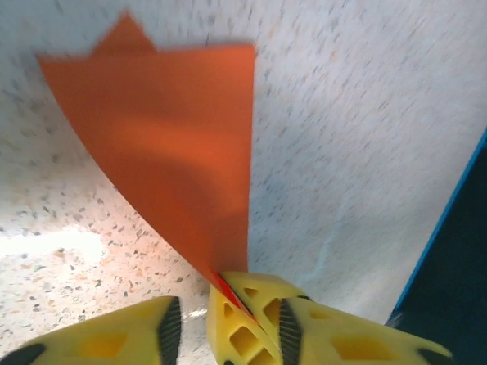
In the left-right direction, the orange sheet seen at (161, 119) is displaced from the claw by 2.8 cm left.
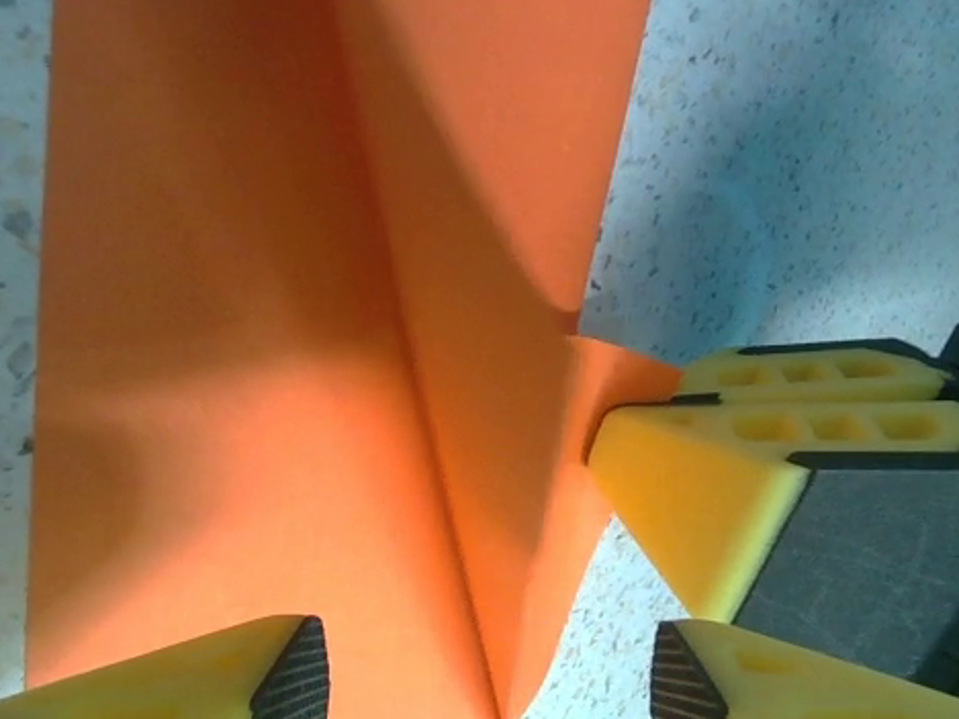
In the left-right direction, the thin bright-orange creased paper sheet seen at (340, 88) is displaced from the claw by 1.9 cm left.
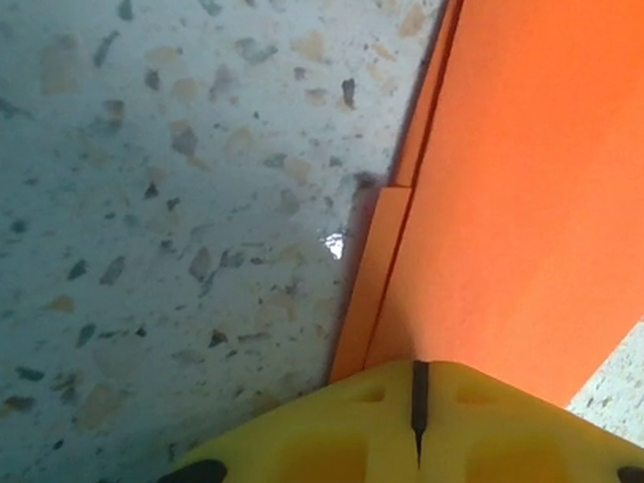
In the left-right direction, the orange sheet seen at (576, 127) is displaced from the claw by 2.6 cm right.
